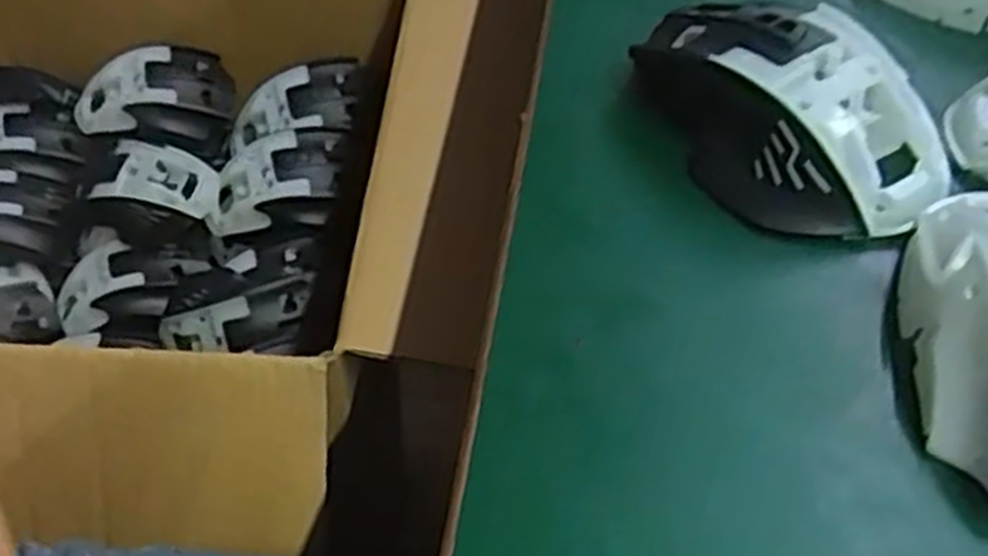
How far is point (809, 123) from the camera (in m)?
0.302
